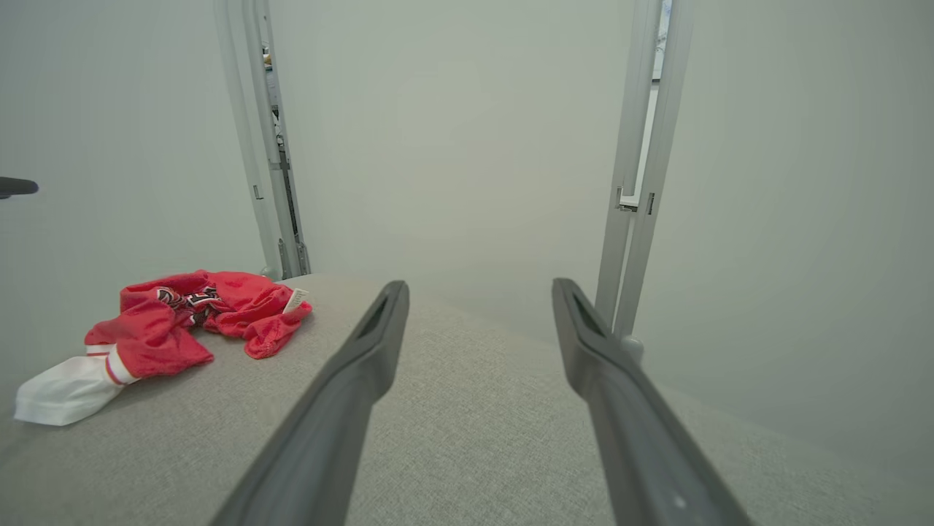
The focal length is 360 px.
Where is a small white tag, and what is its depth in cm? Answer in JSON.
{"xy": [300, 293], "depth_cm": 43.9}
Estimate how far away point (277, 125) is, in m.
1.145
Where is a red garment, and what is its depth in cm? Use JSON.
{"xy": [225, 302], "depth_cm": 42.2}
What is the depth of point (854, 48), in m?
0.392
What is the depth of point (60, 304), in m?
0.688
